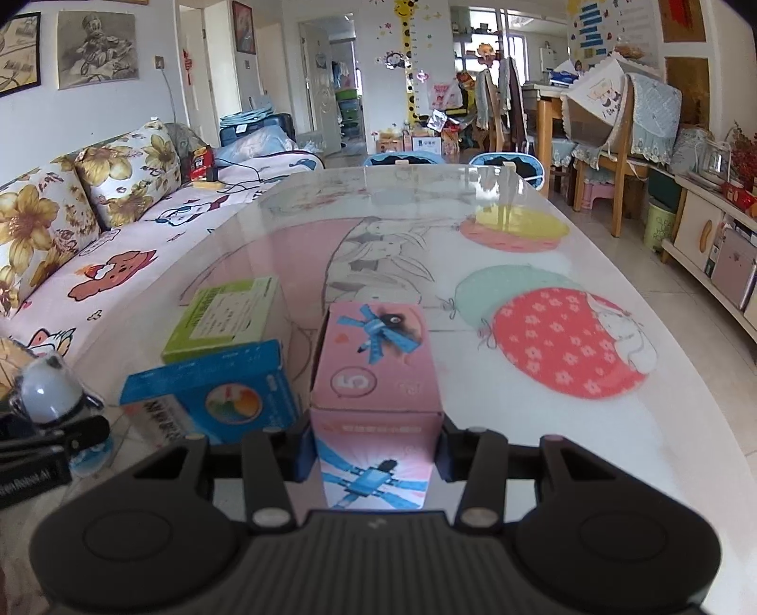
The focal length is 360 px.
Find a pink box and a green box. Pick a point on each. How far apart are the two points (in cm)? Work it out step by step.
Pink box: at (377, 415), depth ≈ 10.1 cm
Green box: at (240, 312), depth ≈ 20.1 cm
Offset in the image plane ≈ 8.9 cm
Depth offset = 20.1 - 10.1 = 10.0 cm
Total distance = sqrt(offset in the image plane^2 + depth offset^2) = sqrt(8.9^2 + 10.0^2) = 13.4 cm
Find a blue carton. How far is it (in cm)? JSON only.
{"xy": [230, 393], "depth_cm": 16.0}
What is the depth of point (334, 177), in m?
0.708
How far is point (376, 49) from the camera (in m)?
2.824
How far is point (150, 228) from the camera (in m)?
0.885
